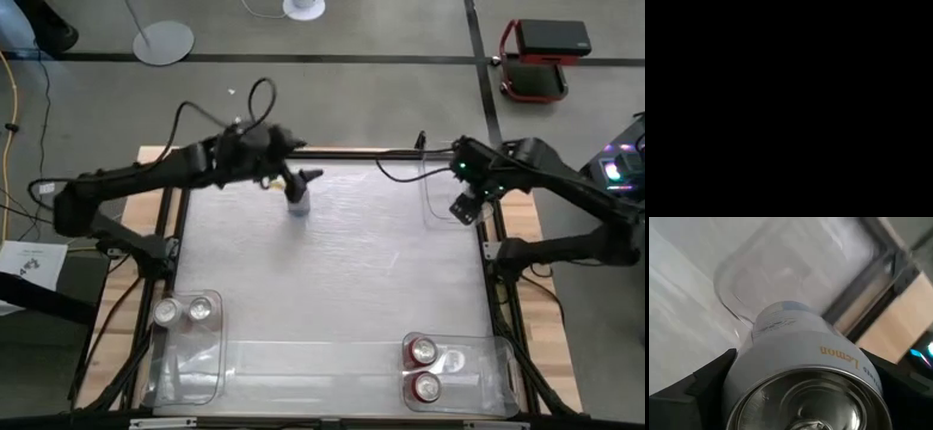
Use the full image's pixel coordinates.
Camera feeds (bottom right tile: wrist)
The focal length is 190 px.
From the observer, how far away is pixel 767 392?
0.066 m

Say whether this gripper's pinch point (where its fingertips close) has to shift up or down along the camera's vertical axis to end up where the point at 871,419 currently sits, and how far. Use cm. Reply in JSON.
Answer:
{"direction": "down", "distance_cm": 1.8}

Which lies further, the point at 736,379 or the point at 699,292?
the point at 699,292

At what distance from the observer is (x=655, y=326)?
0.910 feet

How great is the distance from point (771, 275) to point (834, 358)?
0.268m

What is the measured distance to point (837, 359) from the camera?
6.7 centimetres

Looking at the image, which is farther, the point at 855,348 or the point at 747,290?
the point at 747,290

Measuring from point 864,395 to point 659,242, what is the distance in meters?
0.325

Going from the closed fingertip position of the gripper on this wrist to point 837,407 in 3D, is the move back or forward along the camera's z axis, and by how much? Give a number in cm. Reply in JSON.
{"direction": "back", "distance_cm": 3.8}

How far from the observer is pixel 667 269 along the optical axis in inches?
10.70

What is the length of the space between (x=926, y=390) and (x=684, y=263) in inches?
12.40

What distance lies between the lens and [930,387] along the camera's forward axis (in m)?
0.067

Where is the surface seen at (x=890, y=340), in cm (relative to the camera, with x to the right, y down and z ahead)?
(19.2, 3.3, 38.4)

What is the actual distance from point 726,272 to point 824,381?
0.896 feet

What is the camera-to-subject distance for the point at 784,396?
6.7cm

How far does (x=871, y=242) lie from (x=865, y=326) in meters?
0.151

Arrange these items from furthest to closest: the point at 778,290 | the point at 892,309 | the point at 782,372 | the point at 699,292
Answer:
the point at 892,309 → the point at 778,290 → the point at 699,292 → the point at 782,372

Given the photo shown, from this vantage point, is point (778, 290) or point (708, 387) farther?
point (778, 290)

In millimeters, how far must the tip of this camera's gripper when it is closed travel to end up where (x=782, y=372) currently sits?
48

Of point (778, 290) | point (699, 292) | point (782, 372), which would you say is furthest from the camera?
point (778, 290)

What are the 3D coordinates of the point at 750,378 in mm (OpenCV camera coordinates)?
(-14, 19, 64)

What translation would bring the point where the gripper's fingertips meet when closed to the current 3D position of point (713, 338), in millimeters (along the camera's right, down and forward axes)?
(-130, 6, 193)

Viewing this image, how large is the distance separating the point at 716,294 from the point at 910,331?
37.5 cm

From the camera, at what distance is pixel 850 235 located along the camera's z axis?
342mm

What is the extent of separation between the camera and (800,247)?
322 mm

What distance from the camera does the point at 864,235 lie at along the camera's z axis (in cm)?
34.7

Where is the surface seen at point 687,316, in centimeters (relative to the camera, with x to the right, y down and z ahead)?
(-16.2, -1.2, 28.8)
